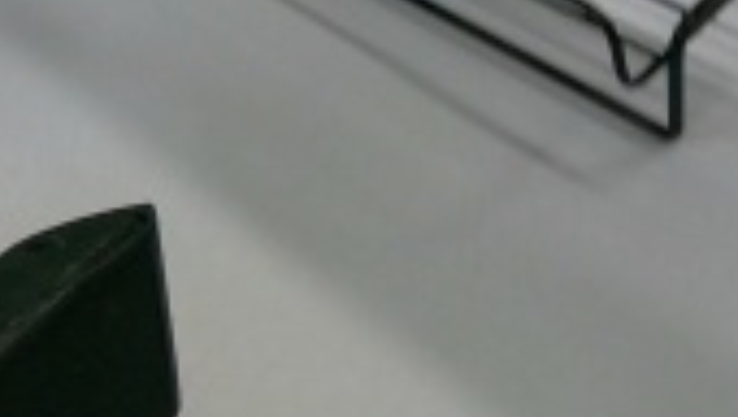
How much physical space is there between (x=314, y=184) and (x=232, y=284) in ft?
0.12

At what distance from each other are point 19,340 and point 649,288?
0.18 m

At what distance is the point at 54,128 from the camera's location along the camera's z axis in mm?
320

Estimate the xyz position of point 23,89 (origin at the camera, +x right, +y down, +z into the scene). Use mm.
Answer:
(-112, -40, 337)

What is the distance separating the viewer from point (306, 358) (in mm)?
242

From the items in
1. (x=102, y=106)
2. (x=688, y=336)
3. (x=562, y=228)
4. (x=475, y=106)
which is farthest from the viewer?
(x=102, y=106)

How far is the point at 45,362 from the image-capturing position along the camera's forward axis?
0.08 meters

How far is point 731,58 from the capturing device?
0.27 metres

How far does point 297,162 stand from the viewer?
28.5cm

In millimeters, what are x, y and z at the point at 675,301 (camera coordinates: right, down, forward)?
(75, 23, 225)

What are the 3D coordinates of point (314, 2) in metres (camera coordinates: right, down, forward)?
(-0.017, -0.072, 0.333)

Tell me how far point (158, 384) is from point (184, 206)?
19.5 centimetres

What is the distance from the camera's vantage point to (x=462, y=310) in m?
0.24

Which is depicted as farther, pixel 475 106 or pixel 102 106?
pixel 102 106

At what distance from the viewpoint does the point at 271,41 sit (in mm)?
324

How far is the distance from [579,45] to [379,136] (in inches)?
2.73

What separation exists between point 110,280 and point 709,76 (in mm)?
225

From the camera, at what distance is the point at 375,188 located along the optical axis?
271mm

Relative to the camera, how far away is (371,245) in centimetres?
25.9

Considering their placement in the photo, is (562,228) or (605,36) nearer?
(562,228)

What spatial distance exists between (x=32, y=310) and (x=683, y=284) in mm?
183

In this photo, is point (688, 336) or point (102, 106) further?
point (102, 106)

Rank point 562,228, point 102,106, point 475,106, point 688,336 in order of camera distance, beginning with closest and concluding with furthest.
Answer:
point 688,336
point 562,228
point 475,106
point 102,106
